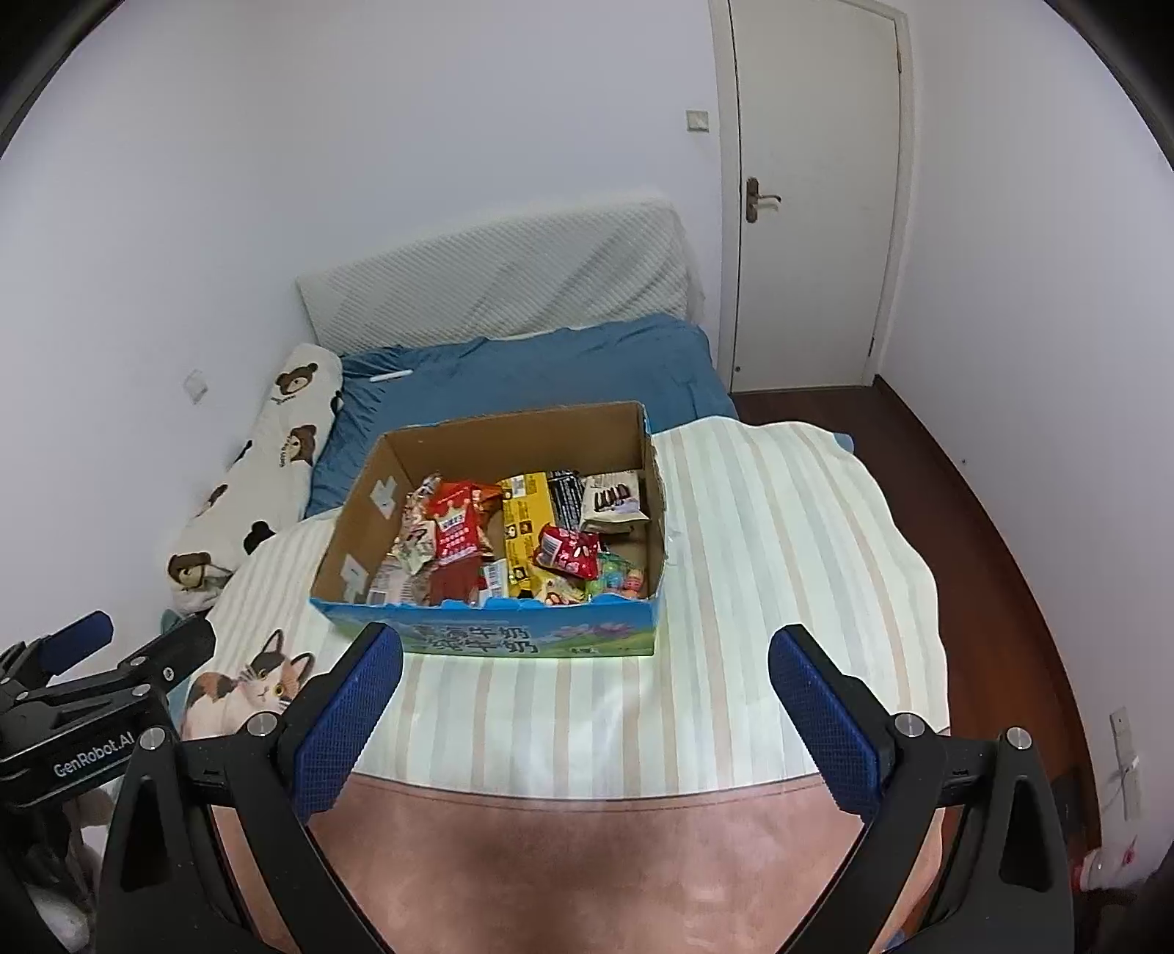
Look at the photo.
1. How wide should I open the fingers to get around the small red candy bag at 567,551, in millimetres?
Approximately 59 mm.
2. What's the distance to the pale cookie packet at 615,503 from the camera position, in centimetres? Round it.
Around 48 cm.
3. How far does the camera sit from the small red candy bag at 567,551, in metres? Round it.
It's about 0.43 m away.
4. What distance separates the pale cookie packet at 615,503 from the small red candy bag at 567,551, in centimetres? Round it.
9 cm or so.
